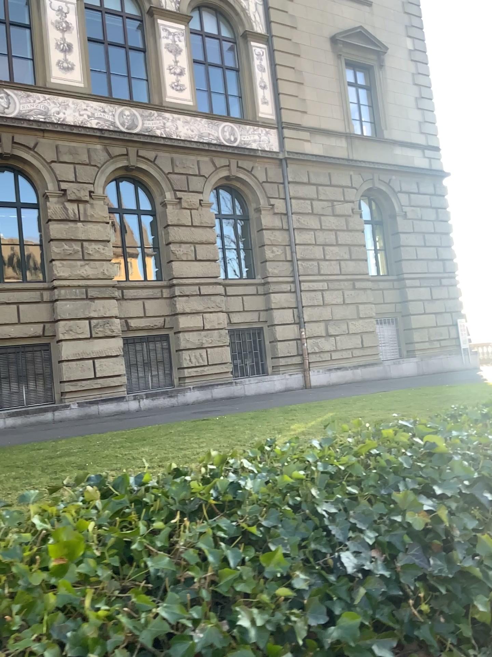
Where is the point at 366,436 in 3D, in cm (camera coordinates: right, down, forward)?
(40, 38, 179)

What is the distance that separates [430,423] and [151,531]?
1156 millimetres

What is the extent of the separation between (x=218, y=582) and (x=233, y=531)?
154 millimetres

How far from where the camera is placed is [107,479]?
4.92 ft

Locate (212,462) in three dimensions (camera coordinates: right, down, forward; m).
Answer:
(-0.09, 0.40, 1.56)

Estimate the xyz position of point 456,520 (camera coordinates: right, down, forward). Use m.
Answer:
(0.52, 0.49, 1.32)

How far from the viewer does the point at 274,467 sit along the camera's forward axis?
61.1 inches

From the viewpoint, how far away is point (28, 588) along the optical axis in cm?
102

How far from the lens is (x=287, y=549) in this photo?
1162 mm

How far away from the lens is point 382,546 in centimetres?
123

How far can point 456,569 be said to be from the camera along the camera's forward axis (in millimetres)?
1206

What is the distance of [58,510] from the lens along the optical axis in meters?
1.26

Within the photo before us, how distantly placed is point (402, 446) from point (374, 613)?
0.66 m

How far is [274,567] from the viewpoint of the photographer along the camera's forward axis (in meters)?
1.10

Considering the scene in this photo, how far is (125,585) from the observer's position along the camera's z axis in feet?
3.48
